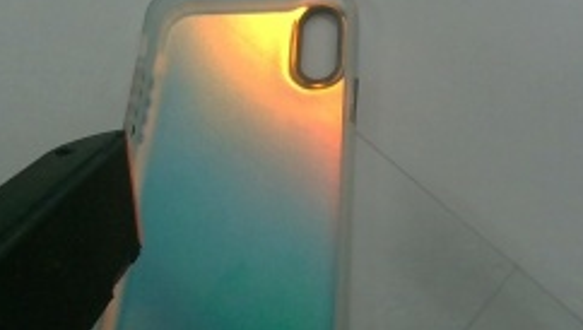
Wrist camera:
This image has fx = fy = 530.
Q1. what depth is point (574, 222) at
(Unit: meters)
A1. 0.149 m

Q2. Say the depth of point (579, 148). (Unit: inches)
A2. 6.1 in

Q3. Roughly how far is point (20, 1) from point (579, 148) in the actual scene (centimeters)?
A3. 21.0 cm

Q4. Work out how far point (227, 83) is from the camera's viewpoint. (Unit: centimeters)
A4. 18.3 cm

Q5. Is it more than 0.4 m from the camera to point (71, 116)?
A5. no

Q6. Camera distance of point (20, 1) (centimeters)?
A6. 20.9 cm

